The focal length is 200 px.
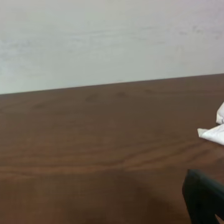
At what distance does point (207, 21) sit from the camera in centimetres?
56.5

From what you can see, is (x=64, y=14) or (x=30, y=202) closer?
(x=30, y=202)

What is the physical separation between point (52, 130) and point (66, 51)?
245mm

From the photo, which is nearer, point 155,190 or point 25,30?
point 155,190

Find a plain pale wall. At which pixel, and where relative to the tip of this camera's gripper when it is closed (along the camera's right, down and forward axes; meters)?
(73, 43), offset (-0.093, -0.222, 0.446)

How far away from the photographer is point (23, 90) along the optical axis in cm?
58.9

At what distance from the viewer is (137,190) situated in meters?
0.292

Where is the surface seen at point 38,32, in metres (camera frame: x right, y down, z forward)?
(-0.196, -0.213, 0.513)

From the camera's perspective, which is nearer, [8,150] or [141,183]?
[141,183]

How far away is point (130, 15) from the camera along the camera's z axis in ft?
1.731

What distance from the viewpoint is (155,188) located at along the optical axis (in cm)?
29.5

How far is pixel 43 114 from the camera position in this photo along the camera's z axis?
47.4 centimetres

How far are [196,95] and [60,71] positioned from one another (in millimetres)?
371

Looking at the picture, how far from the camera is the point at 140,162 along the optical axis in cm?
34.1

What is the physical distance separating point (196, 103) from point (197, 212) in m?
0.447

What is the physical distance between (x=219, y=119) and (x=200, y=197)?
0.392 m

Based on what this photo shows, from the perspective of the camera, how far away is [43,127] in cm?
42.9

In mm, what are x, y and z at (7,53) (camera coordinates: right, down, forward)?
(-293, -165, 527)
